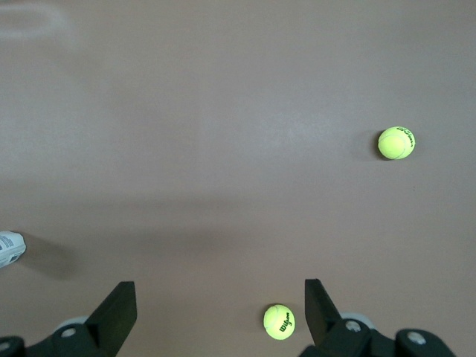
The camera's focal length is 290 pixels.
- the ball seen at (279,321) width across: 0.066 meters
- the ball seen at (279,321) depth: 0.602 meters
